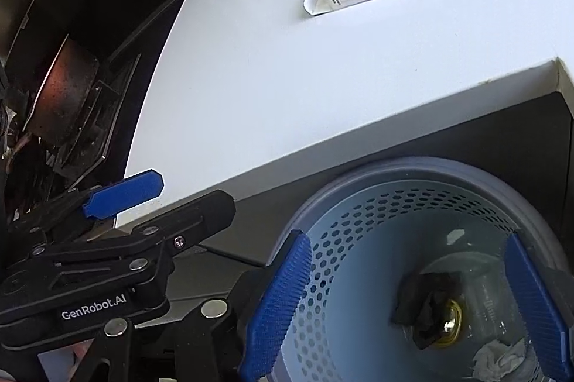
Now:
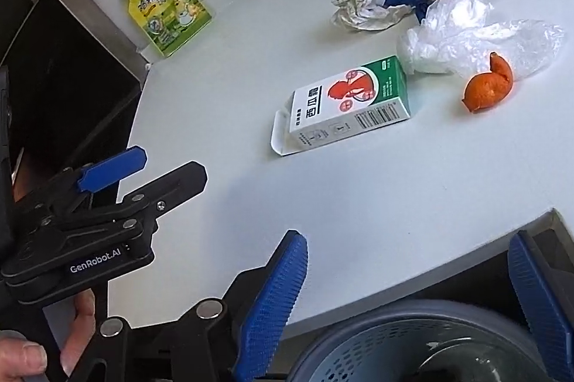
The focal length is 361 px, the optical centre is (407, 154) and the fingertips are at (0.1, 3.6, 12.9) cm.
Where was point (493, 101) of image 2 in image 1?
out of view
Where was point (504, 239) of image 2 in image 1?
[507, 81]
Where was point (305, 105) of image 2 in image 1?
out of view
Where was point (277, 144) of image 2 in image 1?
[310, 4]
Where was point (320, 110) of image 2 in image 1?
out of view
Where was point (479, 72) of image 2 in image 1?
out of view
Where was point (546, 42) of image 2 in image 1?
out of view
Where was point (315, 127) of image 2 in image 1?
out of view
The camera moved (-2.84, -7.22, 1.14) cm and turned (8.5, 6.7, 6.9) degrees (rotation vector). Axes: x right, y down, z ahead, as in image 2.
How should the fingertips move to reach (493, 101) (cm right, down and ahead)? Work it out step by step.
Match in image 1: out of view, so can't triangulate
Depth by eye ≈ 25.5 cm
Right of the camera ≈ 6.3 cm
Down from the camera ≈ -3.9 cm
From the fingertips = (right, down, depth) - fingertips = (6.3, -3.9, 25.5) - (0.1, 3.6, 12.9) = (6.2, -7.5, 12.6) cm
Would closing now pinch that exact spot? no
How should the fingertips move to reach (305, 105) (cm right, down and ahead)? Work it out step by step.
Match in image 1: out of view, so can't triangulate
Depth by eye ≈ 29.6 cm
Right of the camera ≈ -8.6 cm
Down from the camera ≈ -4.2 cm
From the fingertips = (right, down, depth) - fingertips = (-8.6, -4.2, 29.6) - (0.1, 3.6, 12.9) = (-8.7, -7.8, 16.7) cm
Would closing now pinch that exact spot? no
